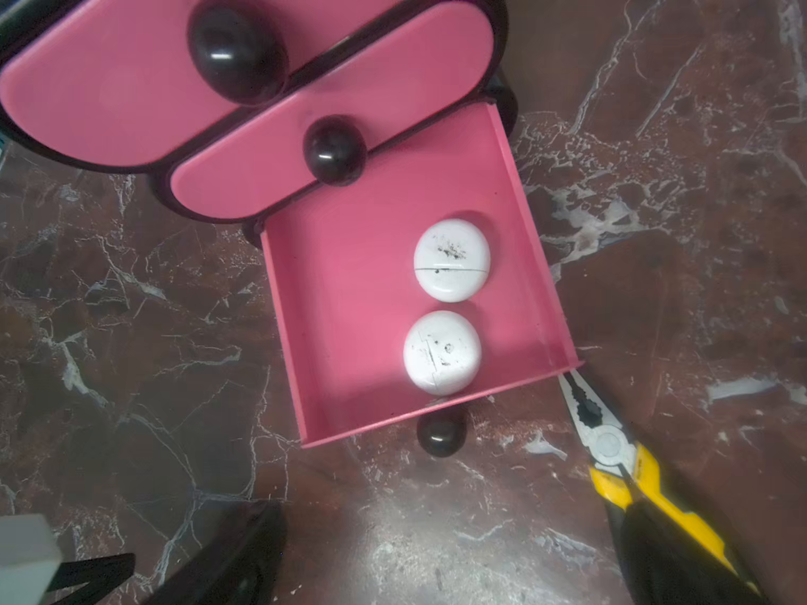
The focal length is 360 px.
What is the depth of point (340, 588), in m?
0.24
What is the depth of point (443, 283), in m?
0.22
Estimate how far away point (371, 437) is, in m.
0.25
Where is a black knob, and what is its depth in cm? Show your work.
Position in the image: (333, 140)
Endpoints: (307, 165), (362, 137)
Apparent size = √((362 − 307)² + (165 − 137)²) = 62 px
Real size ≈ 2.9 cm
Depth = focal length × real size ÷ apparent size = 360 × 2.9 ÷ 62 = 16.8 cm
